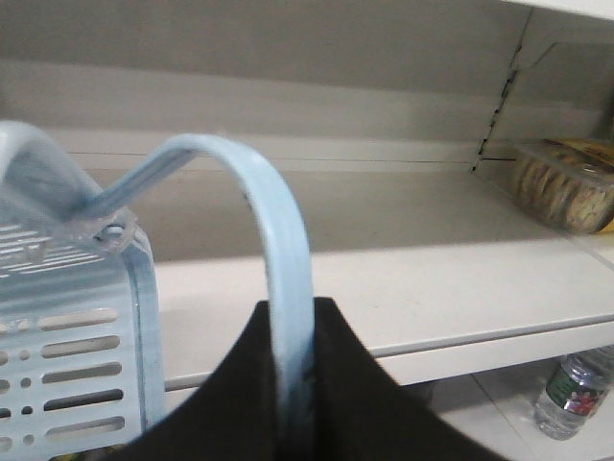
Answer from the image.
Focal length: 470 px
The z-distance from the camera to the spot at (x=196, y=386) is 0.368 m.
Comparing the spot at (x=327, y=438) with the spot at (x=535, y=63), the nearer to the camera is the spot at (x=327, y=438).
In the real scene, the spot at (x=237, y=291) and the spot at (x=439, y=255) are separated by 0.253 m, point to point.
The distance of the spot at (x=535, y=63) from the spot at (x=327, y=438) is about 0.780 m.
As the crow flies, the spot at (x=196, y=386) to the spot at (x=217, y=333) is 0.043 m.
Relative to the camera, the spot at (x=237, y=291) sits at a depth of 0.439 m.
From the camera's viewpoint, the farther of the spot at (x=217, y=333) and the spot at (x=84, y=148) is the spot at (x=84, y=148).
